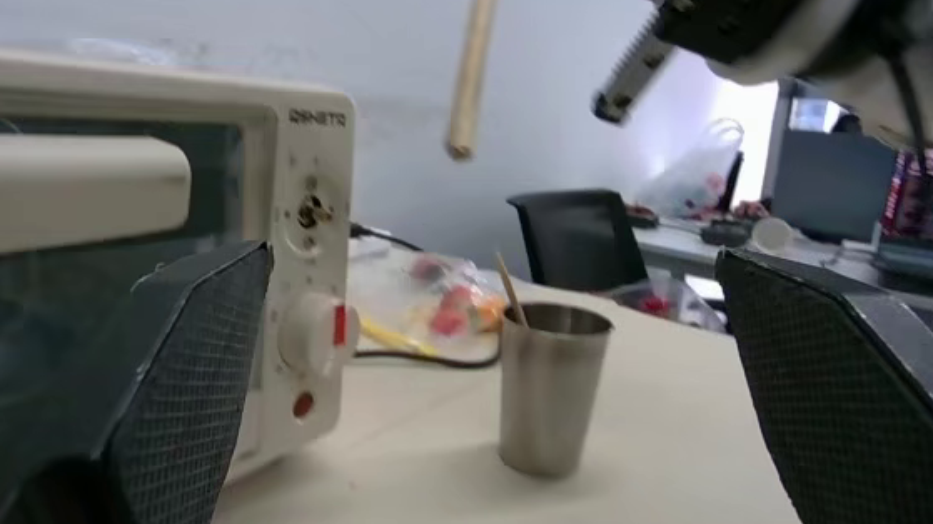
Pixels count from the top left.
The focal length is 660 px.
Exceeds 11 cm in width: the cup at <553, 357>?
nope
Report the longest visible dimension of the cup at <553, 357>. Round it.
10 cm
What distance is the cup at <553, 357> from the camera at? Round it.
36 cm
